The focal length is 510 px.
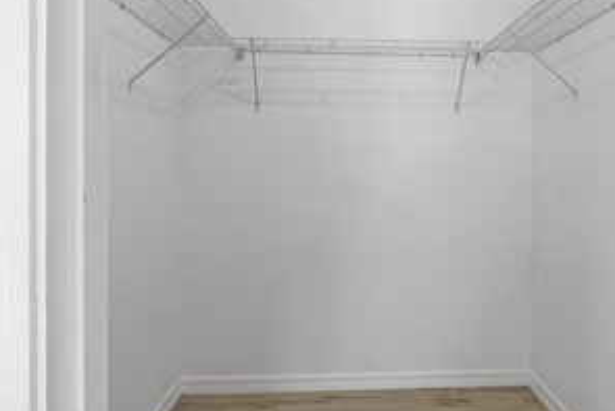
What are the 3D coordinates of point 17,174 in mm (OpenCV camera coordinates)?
(-220, -26, 437)

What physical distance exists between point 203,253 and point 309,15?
4.39 ft

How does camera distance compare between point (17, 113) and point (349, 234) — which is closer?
point (17, 113)

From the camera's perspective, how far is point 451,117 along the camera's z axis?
2.59m

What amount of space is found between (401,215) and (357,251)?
29 centimetres

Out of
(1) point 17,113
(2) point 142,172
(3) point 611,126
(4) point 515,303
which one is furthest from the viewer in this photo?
(4) point 515,303

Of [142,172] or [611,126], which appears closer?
[611,126]

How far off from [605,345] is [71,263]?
2007mm

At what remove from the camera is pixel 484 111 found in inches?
102

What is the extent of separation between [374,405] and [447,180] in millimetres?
1179

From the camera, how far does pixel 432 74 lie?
258cm

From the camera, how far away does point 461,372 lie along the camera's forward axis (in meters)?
2.65

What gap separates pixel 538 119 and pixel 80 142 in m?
2.47

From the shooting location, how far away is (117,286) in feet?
6.52

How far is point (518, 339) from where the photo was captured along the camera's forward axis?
2629mm

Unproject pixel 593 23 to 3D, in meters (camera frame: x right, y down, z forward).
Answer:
(1.18, -0.75, 1.91)

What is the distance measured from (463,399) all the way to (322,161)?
4.59 ft

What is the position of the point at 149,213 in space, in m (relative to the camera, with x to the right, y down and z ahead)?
(-0.64, 0.03, 2.29)

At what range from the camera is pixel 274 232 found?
8.91 ft

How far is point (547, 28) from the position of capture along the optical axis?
6.96ft

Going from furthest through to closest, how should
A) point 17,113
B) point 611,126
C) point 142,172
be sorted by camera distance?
point 142,172, point 611,126, point 17,113

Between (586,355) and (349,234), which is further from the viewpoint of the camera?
(349,234)

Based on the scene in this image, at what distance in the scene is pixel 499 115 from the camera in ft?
8.45
